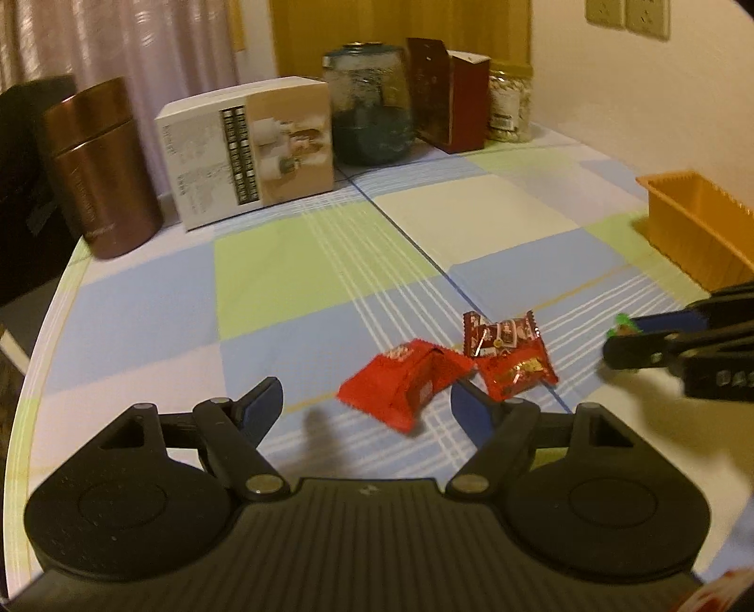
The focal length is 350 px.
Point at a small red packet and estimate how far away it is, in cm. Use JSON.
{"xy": [401, 379], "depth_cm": 17.5}
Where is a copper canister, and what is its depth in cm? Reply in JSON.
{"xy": [93, 132], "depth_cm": 25.2}
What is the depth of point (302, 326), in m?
0.242
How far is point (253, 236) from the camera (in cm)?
33.6
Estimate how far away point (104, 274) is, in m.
0.307
